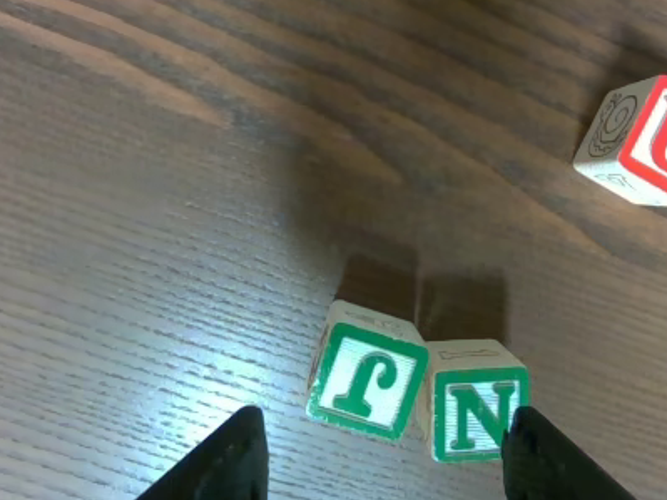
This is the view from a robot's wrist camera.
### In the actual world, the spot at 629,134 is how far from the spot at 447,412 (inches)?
3.9 inches

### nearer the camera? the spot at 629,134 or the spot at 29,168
the spot at 629,134

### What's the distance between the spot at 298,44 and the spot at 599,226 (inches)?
4.8 inches

